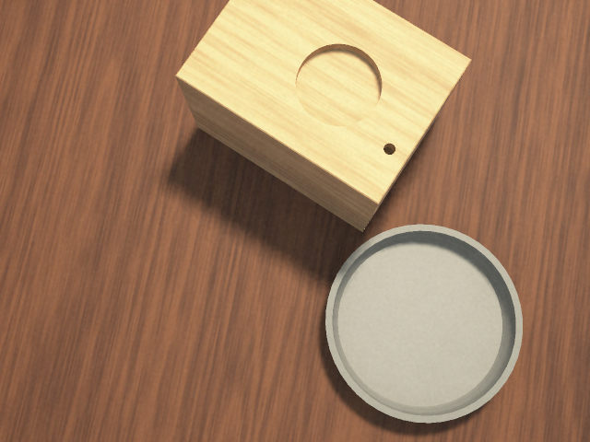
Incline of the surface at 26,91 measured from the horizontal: 0°
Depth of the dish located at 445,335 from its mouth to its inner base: 0.5 in
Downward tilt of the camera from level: 80°
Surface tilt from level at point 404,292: 0°
